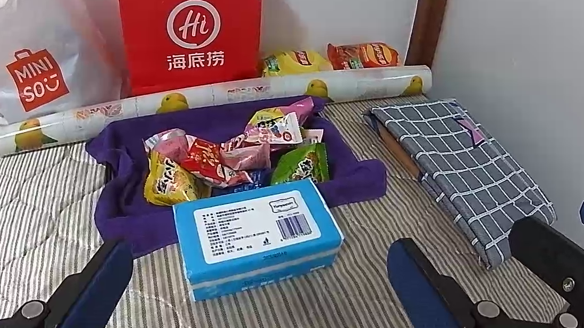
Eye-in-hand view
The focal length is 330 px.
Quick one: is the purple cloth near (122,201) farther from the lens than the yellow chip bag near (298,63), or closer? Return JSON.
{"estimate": "closer"}
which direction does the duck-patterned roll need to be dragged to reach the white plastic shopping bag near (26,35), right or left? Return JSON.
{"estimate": "left"}
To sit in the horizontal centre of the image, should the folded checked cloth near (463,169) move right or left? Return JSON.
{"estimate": "left"}
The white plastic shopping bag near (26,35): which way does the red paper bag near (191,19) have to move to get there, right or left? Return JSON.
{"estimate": "left"}
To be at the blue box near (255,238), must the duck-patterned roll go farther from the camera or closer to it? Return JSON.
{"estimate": "closer"}
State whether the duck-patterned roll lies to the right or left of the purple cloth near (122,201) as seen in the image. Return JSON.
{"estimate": "right"}
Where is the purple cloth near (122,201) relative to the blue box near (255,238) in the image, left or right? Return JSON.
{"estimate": "left"}
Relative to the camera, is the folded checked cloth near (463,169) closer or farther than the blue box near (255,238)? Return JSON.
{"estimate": "farther"}
